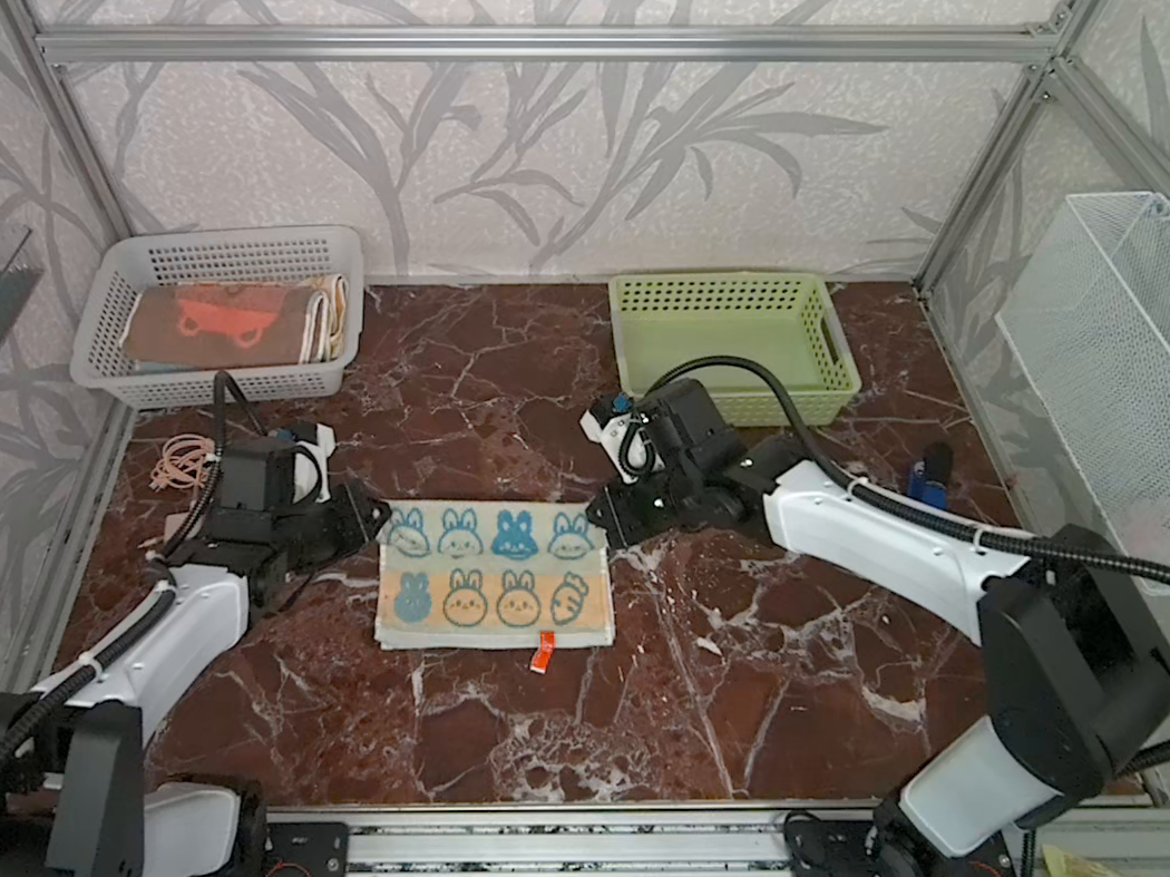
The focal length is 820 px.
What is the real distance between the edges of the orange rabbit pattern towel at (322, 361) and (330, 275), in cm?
12.3
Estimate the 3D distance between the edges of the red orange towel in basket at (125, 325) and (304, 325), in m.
0.246
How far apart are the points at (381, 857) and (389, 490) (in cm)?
39.4
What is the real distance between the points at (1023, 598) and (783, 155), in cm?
78.9
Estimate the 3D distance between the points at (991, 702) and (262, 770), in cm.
66.7
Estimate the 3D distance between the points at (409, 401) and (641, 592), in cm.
39.2
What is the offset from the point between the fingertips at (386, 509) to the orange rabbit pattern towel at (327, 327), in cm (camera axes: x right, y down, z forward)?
-10.9, -20.8, 20.2
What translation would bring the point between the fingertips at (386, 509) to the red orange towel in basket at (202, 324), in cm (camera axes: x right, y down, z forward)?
-27.8, -21.1, 20.8
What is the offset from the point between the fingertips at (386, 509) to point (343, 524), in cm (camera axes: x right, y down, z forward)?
-2.7, -0.5, -10.0
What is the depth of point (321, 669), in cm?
88.2
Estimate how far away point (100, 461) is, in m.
1.087
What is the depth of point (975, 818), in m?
0.593
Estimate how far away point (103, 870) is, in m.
0.419
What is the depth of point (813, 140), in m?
1.109
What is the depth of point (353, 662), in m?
0.886
